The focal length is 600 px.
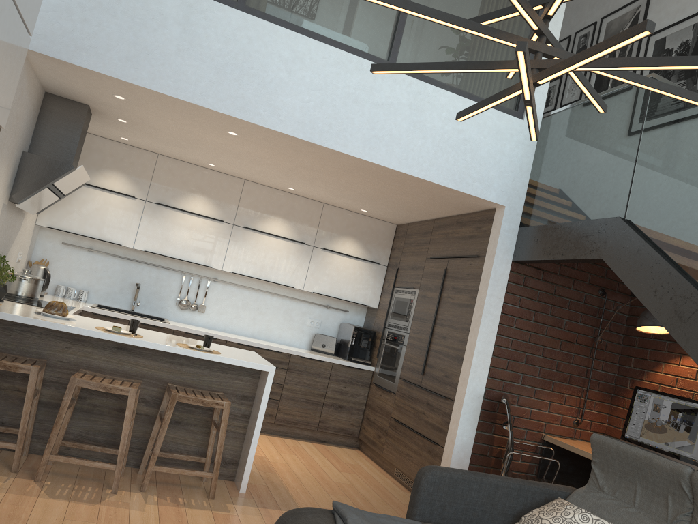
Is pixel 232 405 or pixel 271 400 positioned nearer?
pixel 232 405

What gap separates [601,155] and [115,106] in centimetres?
348

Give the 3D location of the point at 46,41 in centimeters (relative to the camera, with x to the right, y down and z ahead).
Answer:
(-182, -133, 364)

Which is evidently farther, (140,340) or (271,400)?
(271,400)

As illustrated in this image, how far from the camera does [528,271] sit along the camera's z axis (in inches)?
187

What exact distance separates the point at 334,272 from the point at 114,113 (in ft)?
8.88

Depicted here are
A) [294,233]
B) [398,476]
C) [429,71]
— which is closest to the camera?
[429,71]

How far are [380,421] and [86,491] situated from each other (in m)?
3.00

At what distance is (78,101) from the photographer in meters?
4.57

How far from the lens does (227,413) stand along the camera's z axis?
3.79 metres

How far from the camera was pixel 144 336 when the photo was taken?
4076mm

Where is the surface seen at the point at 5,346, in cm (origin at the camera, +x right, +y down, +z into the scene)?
(-213, 52, 375)

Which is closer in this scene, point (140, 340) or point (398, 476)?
point (140, 340)

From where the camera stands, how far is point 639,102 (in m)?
3.88

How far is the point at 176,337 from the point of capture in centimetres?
451

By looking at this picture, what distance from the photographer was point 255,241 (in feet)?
20.1

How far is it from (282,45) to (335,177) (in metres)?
1.28

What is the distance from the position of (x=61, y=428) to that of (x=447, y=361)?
2839 millimetres

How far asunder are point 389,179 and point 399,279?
5.77 feet

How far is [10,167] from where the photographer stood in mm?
4096

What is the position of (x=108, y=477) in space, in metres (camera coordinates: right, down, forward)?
(-1.47, 1.32, 3.70)

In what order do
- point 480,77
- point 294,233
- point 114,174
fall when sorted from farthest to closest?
point 294,233
point 114,174
point 480,77

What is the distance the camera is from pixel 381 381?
19.7ft
